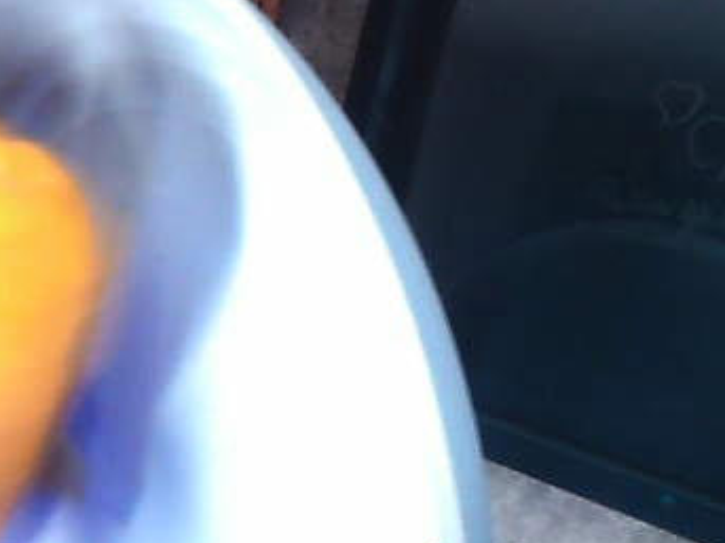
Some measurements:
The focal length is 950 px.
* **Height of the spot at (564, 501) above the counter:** 0 mm
